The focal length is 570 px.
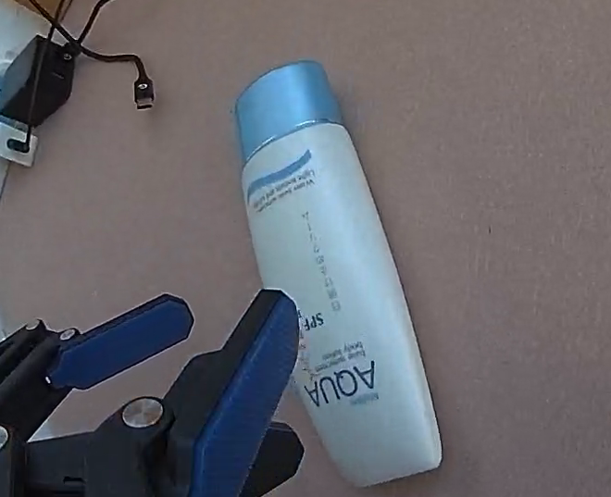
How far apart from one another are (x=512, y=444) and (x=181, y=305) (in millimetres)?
126

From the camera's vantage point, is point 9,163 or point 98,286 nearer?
point 98,286

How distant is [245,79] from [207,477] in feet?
0.682

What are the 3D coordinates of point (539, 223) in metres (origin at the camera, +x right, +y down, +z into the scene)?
(0.069, -0.006, 0.159)

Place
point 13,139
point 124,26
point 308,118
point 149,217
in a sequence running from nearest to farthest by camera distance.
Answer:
point 308,118 < point 149,217 < point 124,26 < point 13,139

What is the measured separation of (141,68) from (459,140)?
201 millimetres

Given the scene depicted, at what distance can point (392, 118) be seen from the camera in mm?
199

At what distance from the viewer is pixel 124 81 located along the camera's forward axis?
13.10 inches

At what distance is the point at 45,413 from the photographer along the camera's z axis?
19.0 centimetres

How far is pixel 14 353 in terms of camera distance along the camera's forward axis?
0.201 meters

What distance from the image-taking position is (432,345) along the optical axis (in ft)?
0.584

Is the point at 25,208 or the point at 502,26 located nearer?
the point at 502,26

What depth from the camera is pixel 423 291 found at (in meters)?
0.183

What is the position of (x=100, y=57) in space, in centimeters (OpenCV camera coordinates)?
(-14.5, -11.9, 35.7)

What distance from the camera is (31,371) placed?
18.7 cm

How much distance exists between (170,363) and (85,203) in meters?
0.132

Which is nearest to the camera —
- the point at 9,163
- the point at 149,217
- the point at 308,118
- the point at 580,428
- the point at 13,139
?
the point at 580,428

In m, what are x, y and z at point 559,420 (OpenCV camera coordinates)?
(0.069, 0.052, 0.149)

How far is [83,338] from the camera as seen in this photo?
200 mm

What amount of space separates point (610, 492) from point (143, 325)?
0.540 feet

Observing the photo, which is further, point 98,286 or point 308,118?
point 98,286

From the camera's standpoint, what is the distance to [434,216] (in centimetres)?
18.3

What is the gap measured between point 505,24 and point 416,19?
3.7 cm
